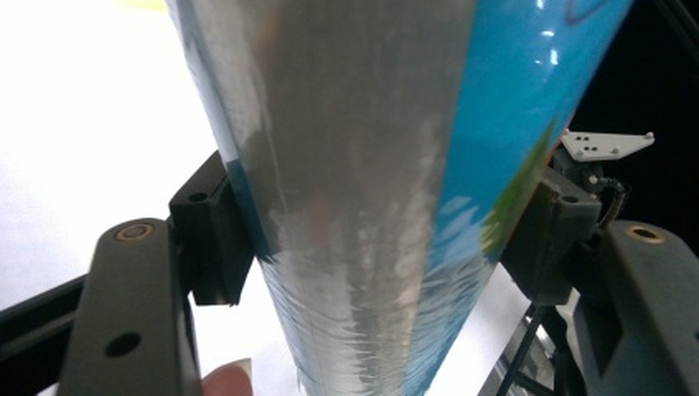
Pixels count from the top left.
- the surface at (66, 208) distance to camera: 0.231 meters.
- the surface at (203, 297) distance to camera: 0.085 meters.
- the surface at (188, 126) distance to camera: 0.316 meters.
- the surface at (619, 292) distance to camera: 0.065 meters.
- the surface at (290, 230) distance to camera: 0.068 meters.
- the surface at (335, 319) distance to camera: 0.085 meters.
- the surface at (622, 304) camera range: 0.063 meters.
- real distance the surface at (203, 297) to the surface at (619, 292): 0.087 meters.
